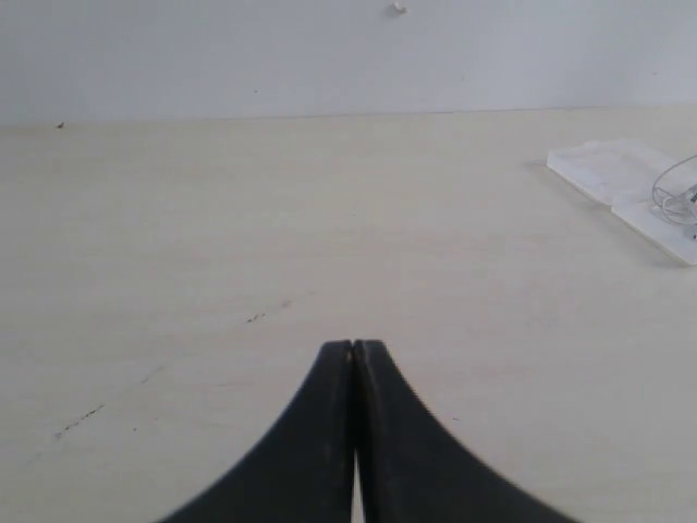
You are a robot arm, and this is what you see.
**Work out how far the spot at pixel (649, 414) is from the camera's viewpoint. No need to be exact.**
0.31 m

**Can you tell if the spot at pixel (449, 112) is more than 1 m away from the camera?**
nope

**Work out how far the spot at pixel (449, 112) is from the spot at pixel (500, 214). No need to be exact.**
0.24 m

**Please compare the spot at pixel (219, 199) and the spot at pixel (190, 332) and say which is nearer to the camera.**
the spot at pixel (190, 332)

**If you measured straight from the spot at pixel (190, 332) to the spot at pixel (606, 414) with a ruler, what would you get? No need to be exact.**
0.26 m

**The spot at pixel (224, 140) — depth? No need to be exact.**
0.61 m

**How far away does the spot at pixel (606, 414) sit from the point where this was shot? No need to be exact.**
0.31 m

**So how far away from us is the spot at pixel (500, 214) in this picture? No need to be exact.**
0.49 m

